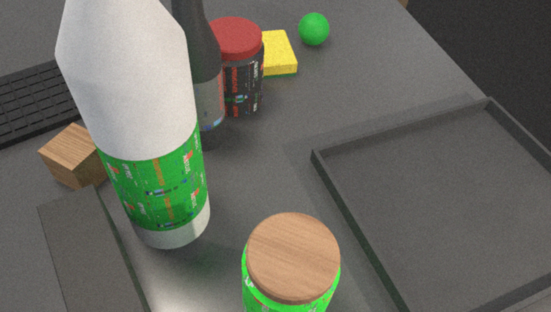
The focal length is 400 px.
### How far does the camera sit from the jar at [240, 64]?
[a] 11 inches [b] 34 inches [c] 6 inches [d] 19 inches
[d]

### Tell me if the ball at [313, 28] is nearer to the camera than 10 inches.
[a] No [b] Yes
[a]

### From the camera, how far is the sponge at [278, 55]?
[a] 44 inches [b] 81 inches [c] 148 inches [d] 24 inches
[d]

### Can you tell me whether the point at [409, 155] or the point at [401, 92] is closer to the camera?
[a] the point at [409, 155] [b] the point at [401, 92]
[a]

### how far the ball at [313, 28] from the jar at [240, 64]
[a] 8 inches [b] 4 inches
[a]

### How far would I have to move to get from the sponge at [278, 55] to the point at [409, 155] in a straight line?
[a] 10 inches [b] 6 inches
[a]

